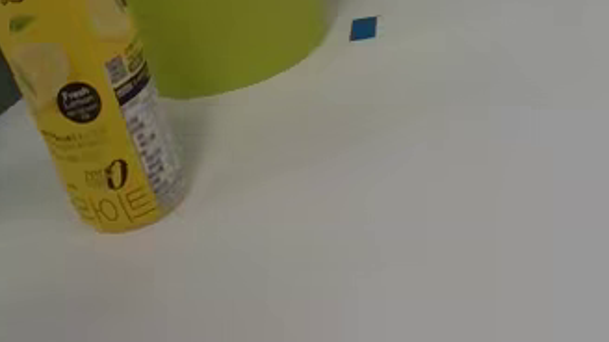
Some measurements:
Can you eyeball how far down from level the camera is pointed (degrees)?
33
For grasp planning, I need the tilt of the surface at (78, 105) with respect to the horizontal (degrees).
89
